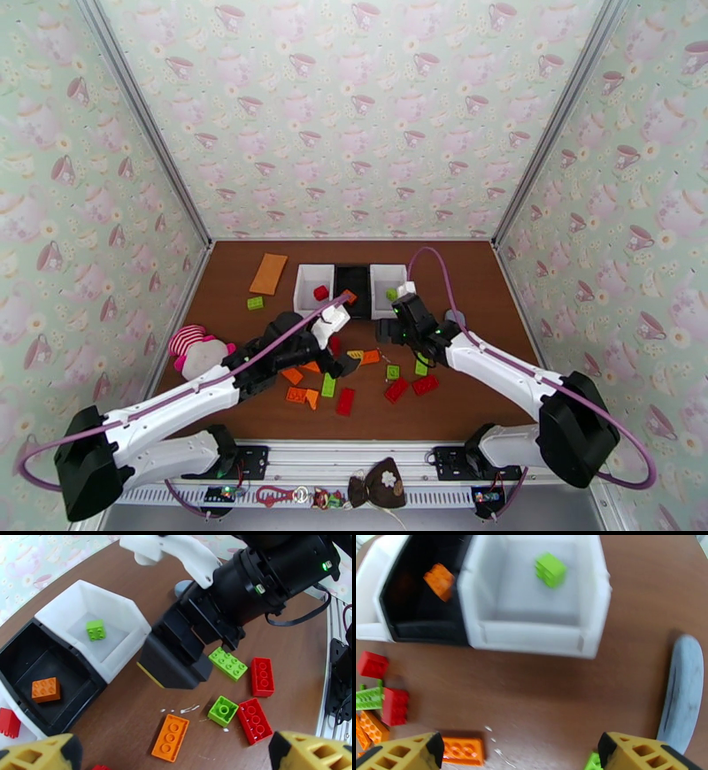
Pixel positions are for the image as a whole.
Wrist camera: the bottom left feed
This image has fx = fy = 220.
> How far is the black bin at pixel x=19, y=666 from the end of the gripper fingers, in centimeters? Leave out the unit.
36.5
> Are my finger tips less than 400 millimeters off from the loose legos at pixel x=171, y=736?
yes
